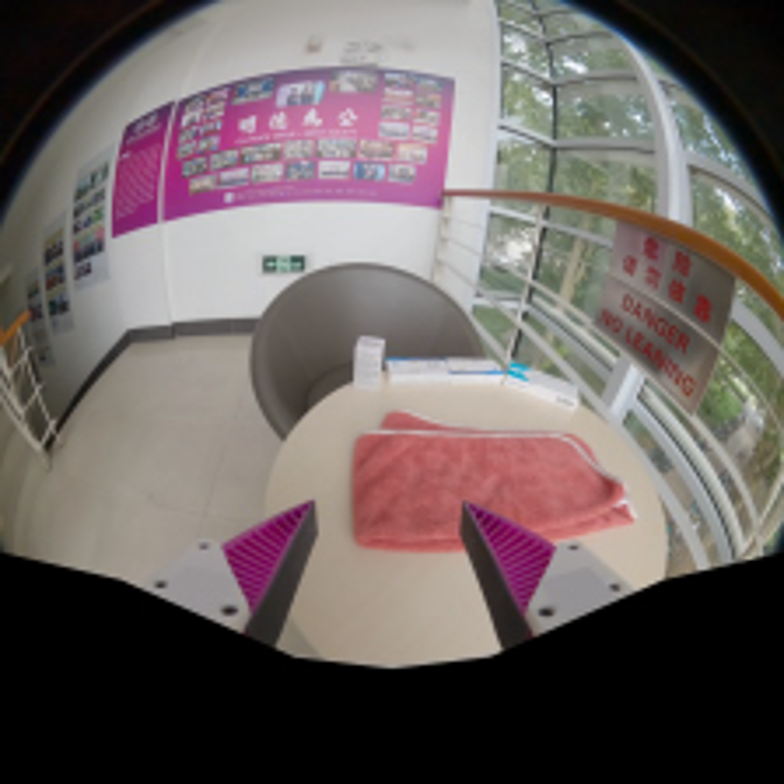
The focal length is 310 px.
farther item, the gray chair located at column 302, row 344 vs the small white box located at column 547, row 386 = the gray chair
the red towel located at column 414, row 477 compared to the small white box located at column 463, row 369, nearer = the red towel
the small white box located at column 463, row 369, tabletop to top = 2 cm
